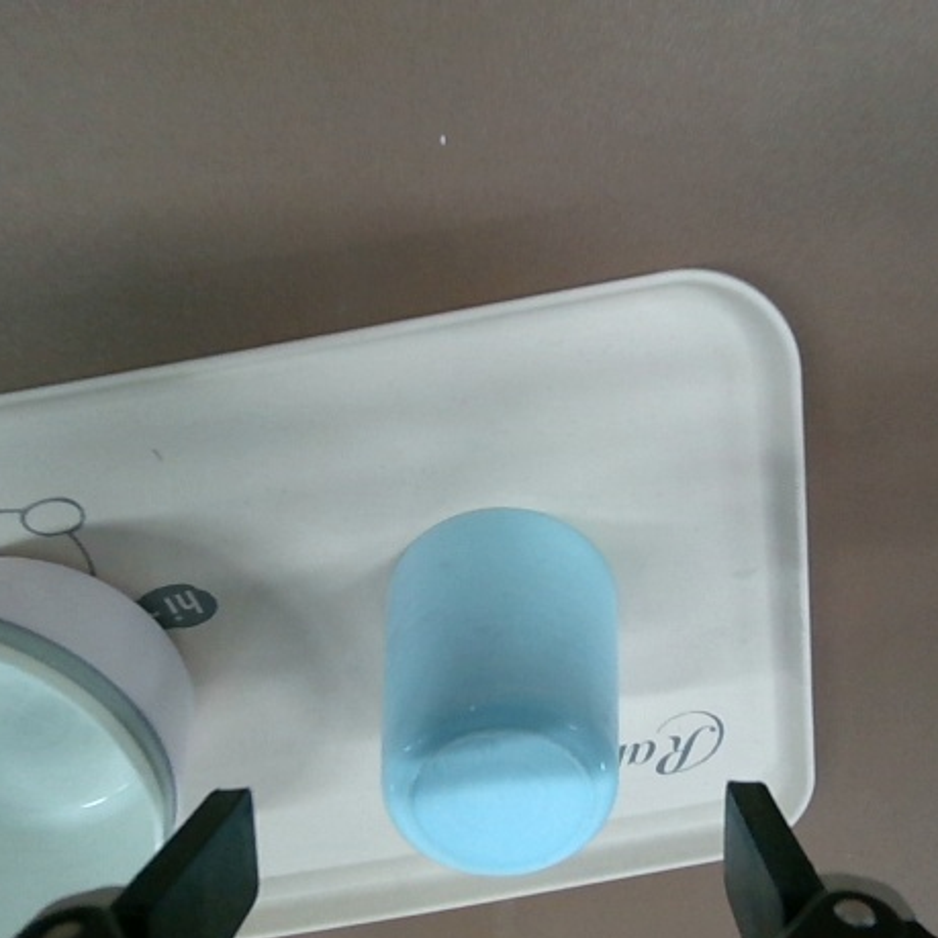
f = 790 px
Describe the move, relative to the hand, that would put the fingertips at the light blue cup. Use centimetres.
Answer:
0.0 centimetres to the right; 2.6 centimetres up; 3.5 centimetres forward
